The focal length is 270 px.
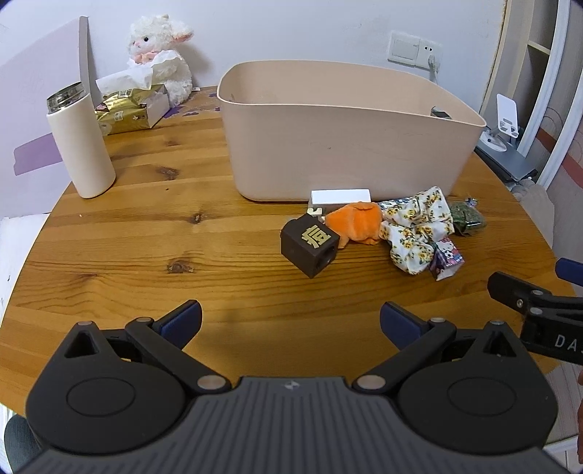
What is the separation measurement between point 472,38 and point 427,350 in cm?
90.5

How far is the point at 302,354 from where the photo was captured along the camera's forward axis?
185 millimetres

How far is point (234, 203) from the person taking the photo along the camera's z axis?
292 millimetres

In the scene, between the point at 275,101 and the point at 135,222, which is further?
the point at 275,101

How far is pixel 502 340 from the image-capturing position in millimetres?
69

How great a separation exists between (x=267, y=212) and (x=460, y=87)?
0.796 meters

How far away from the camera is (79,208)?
285 millimetres

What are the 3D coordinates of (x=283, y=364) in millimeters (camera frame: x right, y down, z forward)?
(-6, 92, 180)

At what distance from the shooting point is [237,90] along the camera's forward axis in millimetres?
323

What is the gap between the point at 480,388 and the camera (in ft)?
0.155

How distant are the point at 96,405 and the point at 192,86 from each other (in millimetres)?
727

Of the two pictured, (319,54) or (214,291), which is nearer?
(214,291)

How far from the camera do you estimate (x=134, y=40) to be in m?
0.387

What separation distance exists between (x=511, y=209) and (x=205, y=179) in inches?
17.49

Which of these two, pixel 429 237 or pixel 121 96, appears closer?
pixel 429 237

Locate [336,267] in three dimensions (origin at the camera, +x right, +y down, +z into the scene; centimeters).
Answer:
(4.0, 2.8, 23.9)

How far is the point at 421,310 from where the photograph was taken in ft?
0.688
